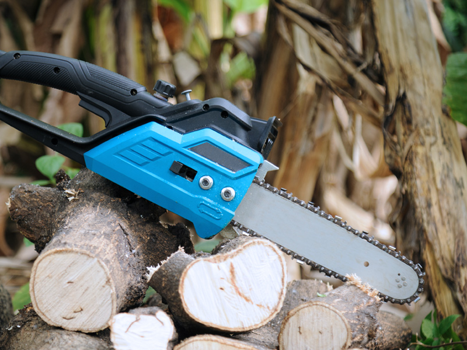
Would you mind estimating how wide the blue side panel at [171, 188] is? Use centimetres. Just the number.
10.8
Does a 3 cm opening suffice to grasp the black rubber grip at [67, 74] across its width? Write 1 for yes and 0 for no.
0
What is the distance between the camera and the black rubber grip at [67, 74]? Use centimetres. Just the number.
74.4
What's the depth to the blue side panel at [171, 188]? Use centimetres. Just the number.
70.0
please estimate depth for the black plastic housing at [110, 103]
Use centimetres. Just the number.
74.0
How long would the black rubber grip at [67, 74] be if I held it up to a ruler? Use centimetres. Just the number.
20.9
